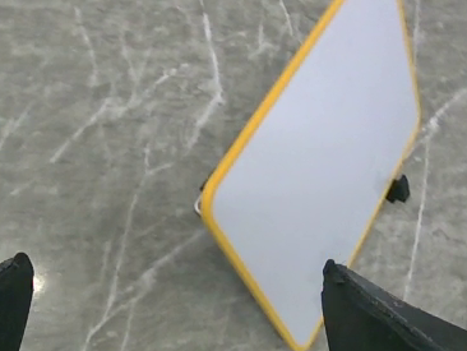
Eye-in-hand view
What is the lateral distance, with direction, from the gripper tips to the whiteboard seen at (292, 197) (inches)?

3.0 inches right.

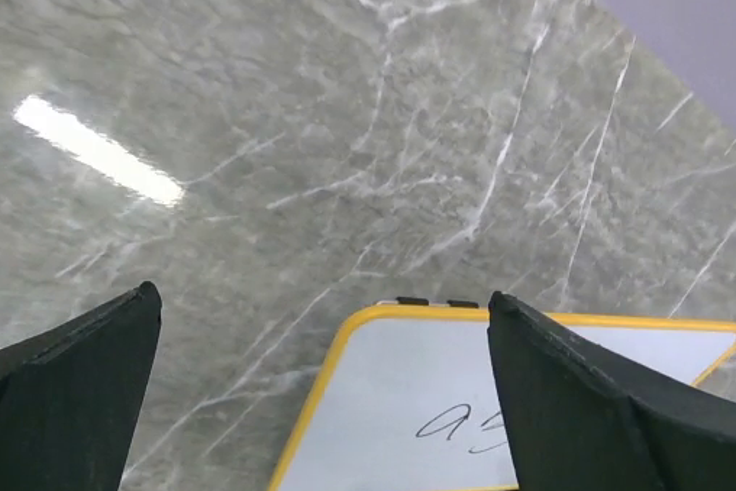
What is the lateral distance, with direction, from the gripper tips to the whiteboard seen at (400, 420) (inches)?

1.6 inches right.

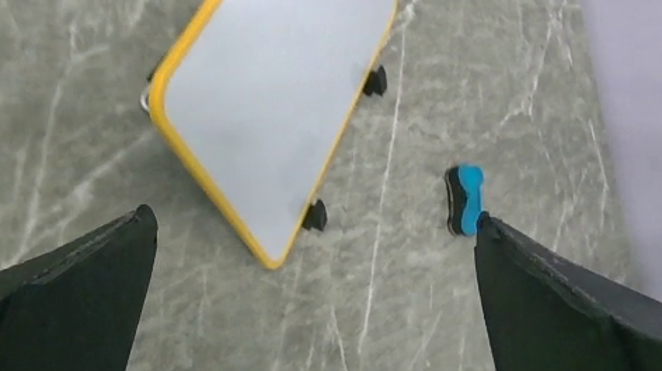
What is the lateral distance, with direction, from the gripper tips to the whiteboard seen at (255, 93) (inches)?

1.8 inches left.

